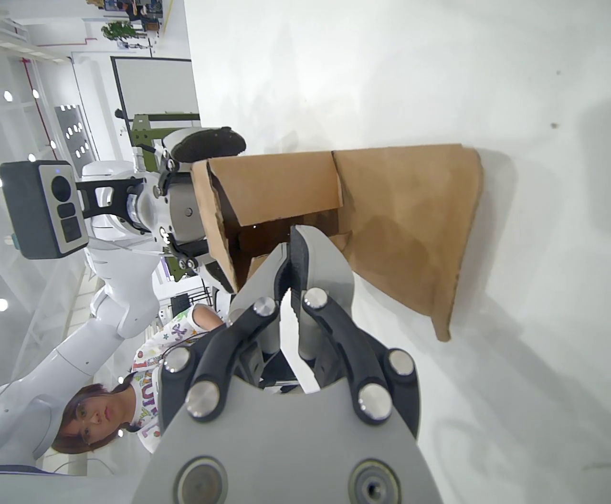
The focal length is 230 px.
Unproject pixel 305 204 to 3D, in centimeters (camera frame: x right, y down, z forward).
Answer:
(0.3, -2.1, 13.7)

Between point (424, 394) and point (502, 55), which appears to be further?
point (424, 394)

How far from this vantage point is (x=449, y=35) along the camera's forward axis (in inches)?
3.00

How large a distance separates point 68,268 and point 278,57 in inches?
279.84

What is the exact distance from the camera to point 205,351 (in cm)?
6.7

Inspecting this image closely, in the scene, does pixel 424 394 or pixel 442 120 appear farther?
pixel 424 394

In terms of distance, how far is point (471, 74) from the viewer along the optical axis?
0.074 metres

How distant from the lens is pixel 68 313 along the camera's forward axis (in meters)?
4.460

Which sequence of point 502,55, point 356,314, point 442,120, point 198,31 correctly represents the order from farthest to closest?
point 198,31, point 356,314, point 442,120, point 502,55

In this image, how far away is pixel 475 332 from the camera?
9.6cm

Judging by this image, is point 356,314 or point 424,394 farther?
point 356,314

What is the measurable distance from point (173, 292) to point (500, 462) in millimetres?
5506

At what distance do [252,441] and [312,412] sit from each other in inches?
0.59

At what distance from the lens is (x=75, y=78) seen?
4.259m

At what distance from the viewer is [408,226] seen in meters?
0.109

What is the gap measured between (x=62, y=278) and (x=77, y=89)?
4.135 m

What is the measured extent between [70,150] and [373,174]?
7.463 meters

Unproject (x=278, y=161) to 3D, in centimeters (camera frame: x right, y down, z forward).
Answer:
(-1.2, -4.5, 12.9)

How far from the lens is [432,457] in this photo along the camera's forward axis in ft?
0.447

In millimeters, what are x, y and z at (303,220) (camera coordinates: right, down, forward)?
(3, -14, 169)

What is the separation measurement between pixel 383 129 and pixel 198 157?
136 millimetres

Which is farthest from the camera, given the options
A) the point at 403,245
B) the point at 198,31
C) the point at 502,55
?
the point at 198,31

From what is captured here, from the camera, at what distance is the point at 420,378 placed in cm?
13.2
